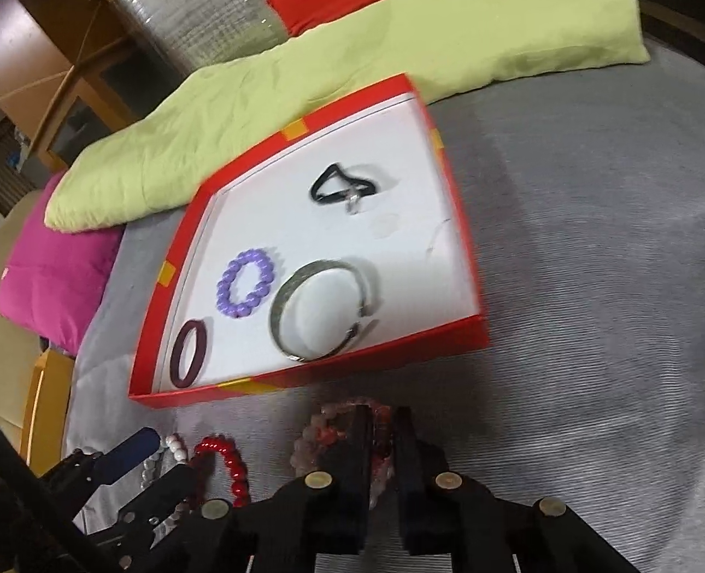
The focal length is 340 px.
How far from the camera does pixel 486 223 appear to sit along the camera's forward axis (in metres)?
0.178

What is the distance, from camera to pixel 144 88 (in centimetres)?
72.6

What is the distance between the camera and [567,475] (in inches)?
3.68

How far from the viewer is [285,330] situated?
0.652 feet

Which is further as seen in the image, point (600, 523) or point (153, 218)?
point (153, 218)

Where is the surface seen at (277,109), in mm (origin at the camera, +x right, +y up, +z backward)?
(-84, 195, -325)

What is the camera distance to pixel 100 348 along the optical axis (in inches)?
14.44

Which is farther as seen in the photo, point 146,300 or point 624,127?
point 146,300

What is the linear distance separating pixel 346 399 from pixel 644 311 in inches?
5.98

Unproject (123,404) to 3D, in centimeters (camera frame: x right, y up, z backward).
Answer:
(-23.5, -11.0, -26.7)

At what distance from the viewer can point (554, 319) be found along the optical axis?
13.1cm

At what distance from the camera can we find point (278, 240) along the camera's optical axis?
0.829ft

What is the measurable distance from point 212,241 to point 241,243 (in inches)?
2.27

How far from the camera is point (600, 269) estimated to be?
13.2 centimetres

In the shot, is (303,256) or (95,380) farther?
(95,380)

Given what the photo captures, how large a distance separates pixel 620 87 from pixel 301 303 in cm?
34.8

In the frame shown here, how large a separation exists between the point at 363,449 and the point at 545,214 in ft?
0.514
